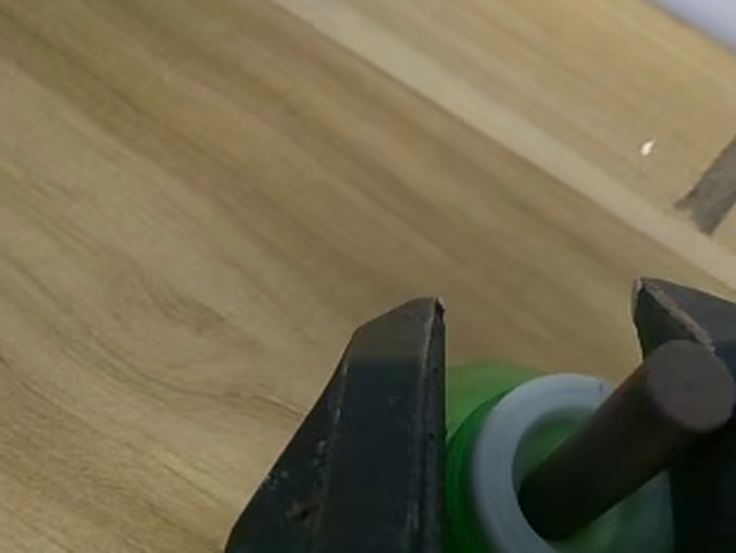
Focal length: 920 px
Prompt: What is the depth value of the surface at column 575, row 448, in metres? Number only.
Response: 0.077

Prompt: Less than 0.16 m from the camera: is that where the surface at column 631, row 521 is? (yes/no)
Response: yes

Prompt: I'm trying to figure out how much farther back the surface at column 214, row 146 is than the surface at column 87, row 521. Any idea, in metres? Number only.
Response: 0.023

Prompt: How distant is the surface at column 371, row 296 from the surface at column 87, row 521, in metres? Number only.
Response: 0.052

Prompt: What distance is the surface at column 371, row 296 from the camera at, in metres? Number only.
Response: 0.149

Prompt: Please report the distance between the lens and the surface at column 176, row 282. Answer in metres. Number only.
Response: 0.145

